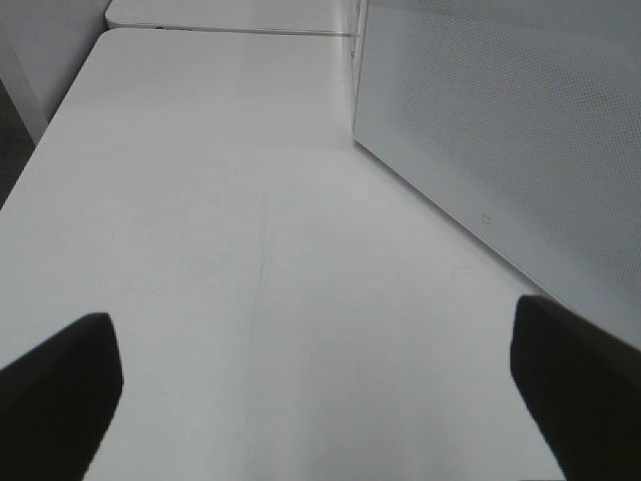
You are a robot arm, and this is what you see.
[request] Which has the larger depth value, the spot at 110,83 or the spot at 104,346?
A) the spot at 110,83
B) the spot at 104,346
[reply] A
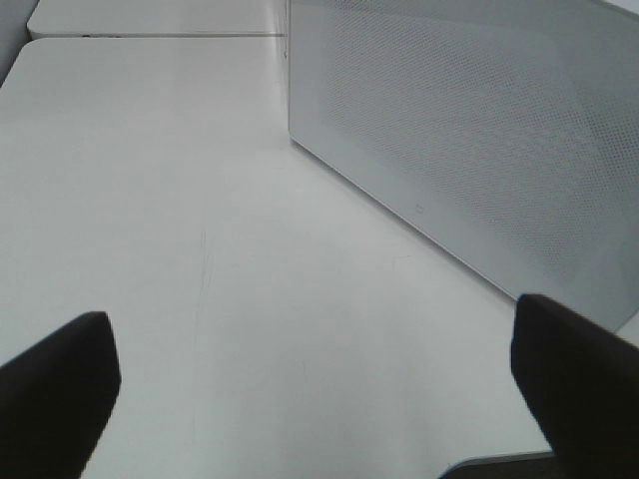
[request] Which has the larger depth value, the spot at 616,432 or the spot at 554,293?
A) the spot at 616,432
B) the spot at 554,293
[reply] B
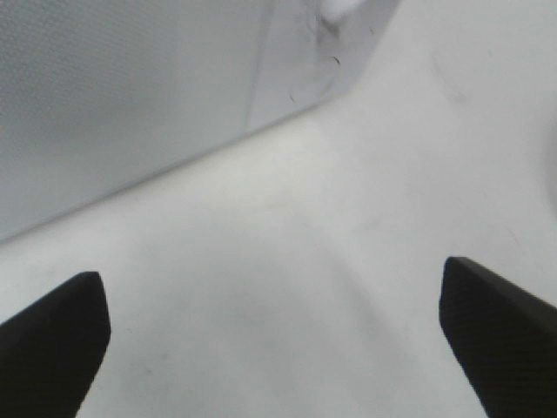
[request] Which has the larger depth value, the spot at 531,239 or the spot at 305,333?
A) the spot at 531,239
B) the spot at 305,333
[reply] A
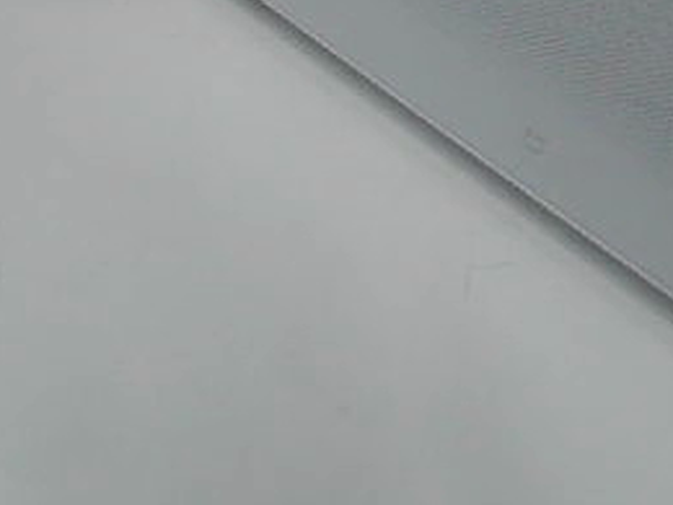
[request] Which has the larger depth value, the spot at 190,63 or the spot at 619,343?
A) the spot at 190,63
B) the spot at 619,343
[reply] A
